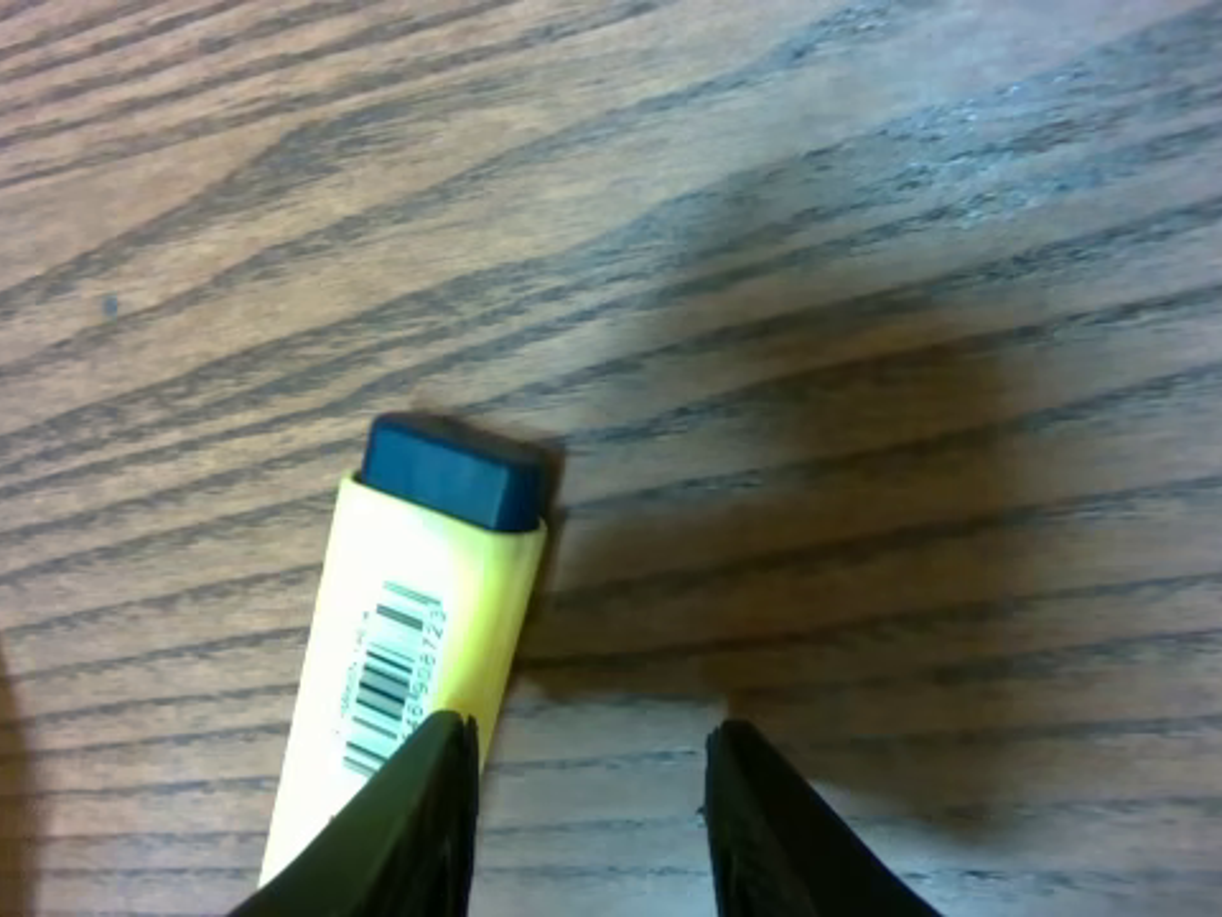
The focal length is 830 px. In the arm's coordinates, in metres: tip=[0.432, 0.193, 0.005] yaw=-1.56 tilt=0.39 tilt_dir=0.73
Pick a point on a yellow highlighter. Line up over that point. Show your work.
Yellow highlighter: at (439, 505)
Where the gripper would land: (621, 715)
Gap right in the picture ≈ -0.021 m
Gap up in the picture ≈ 0.028 m
Picture right, in the arm's axes = (cos(yaw), sin(yaw)) = (cos(-1.56), sin(-1.56)) = (0.011, -1.000)
Picture up, in the arm's axes = (-sin(yaw), cos(yaw)) = (1.000, 0.011)
Move = gap right · picture right + gap up · picture up = -0.021 · (0.011, -1.000) + 0.028 · (1.000, 0.011) = (0.028, 0.021) m
Target = tip + move = (0.432, 0.193) + (0.028, 0.021) = (0.460, 0.214) m
Distance to move = √(0.028² + 0.021²) = 0.035 m
Lined up before moving (within 0.02 m)? 0.035 ≥ 0.02, so no
